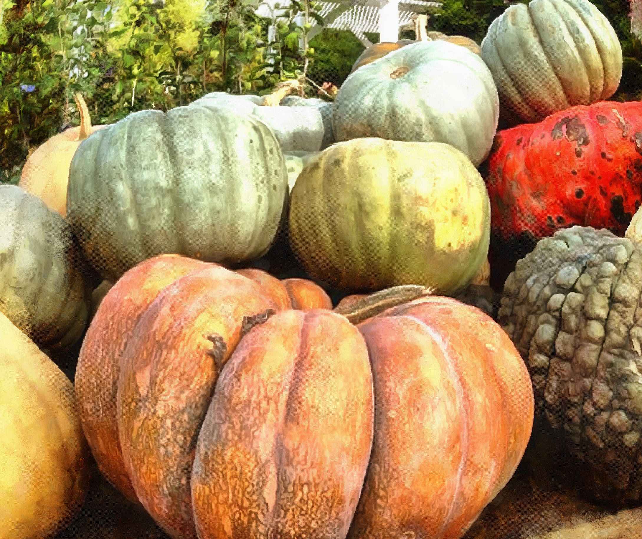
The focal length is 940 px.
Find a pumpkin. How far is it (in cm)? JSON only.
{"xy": [177, 188], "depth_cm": 107.7}
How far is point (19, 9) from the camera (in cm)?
174.2
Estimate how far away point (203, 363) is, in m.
0.872
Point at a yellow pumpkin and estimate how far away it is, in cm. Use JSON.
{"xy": [56, 162], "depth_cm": 140.4}
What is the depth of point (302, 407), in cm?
83.0
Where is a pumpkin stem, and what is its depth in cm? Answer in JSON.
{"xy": [382, 301], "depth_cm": 96.2}
